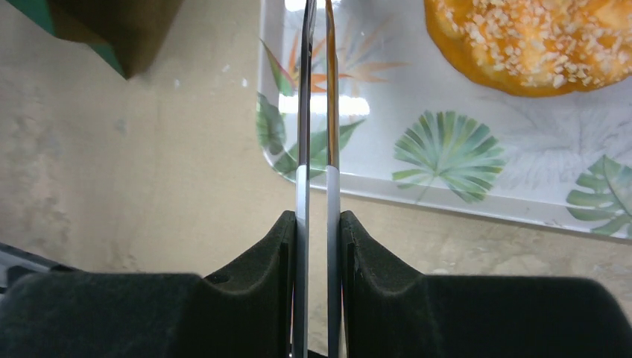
In this picture, how far from the camera is the point at column 347, row 115, in centimetres? No need to be exact.
24 centimeters.
In this picture, how far from the camera is the point at column 390, row 80, in centimetres? No need to be exact.
23 centimeters.
In this picture, how far from the camera is the point at column 557, row 28, in centimetres? No need to be exact.
12 centimeters.
In this picture, how far from the camera is the point at column 554, row 198, in centimetres? No need to be exact.
21 centimeters.
In this picture, how far from the camera is the point at column 570, row 159, in centimetres? No need to be exact.
20 centimeters.
In this picture, how far from the camera is the point at column 498, row 272, in centimetres? No need to be exact.
23 centimeters.
